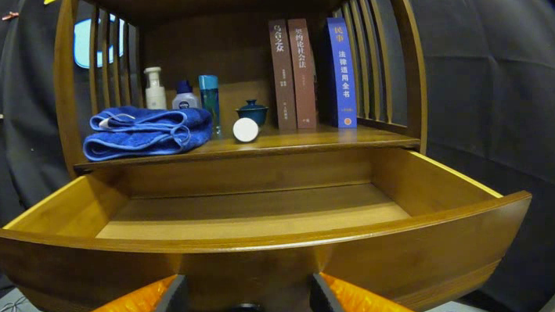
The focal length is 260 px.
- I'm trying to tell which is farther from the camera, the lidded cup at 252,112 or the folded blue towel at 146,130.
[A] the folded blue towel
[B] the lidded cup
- [B] the lidded cup
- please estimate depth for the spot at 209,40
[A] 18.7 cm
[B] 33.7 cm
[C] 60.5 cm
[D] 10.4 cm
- [C] 60.5 cm
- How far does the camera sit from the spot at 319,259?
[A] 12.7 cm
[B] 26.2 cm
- [A] 12.7 cm
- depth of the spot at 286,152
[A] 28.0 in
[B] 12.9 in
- [B] 12.9 in
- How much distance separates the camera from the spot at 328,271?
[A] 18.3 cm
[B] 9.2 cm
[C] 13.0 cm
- [C] 13.0 cm
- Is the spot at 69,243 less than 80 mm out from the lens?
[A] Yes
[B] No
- [B] No
